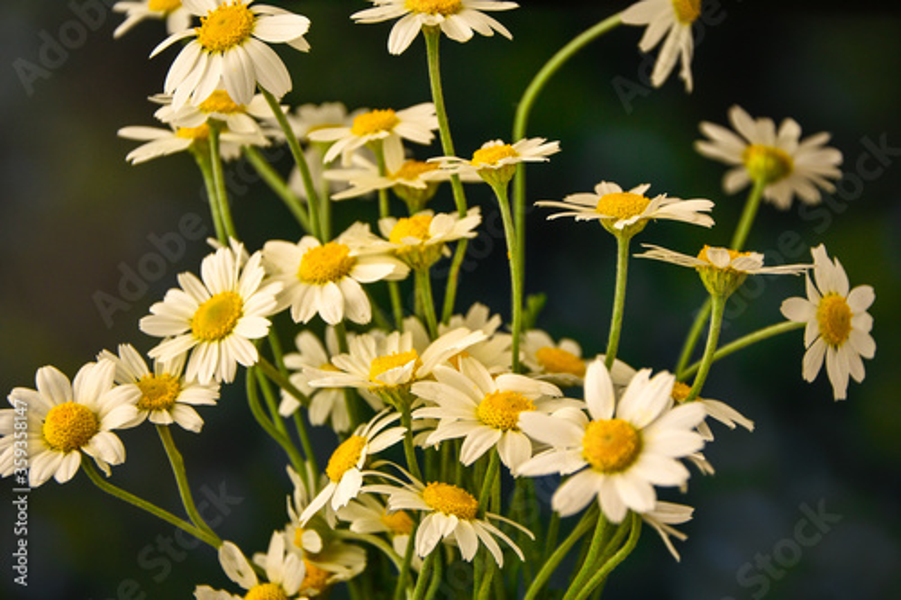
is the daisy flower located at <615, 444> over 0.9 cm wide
yes
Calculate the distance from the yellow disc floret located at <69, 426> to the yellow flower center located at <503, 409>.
around 6 cm
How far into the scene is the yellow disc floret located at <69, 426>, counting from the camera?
around 19 cm
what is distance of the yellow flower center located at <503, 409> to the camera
around 19 cm
